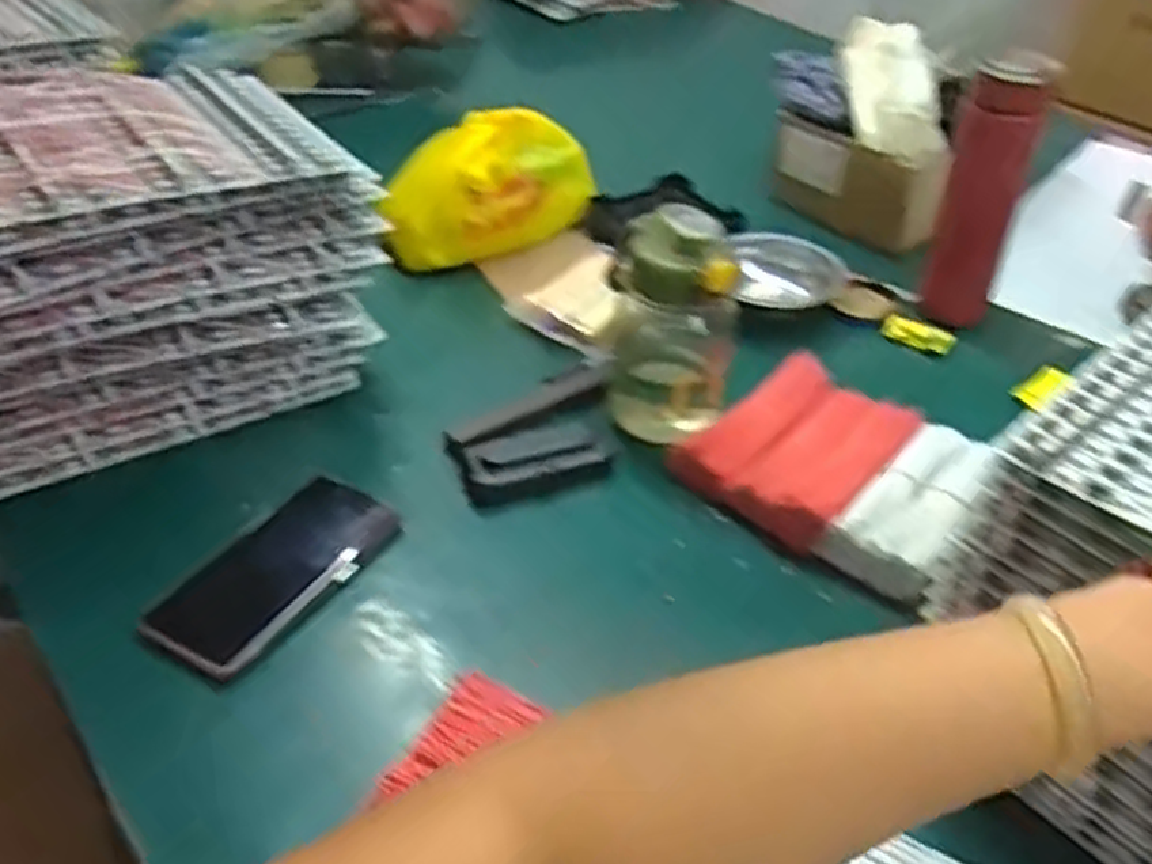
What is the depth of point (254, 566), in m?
0.65
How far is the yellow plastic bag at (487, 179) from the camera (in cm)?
97.0
